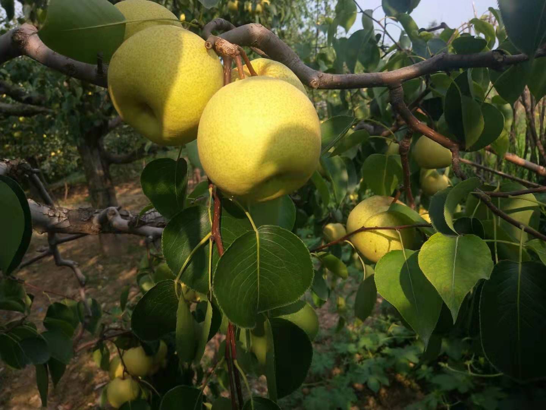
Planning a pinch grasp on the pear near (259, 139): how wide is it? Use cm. 9.4
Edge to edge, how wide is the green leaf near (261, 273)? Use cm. 8.1
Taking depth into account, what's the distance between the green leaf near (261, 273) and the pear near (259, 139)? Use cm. 10.8
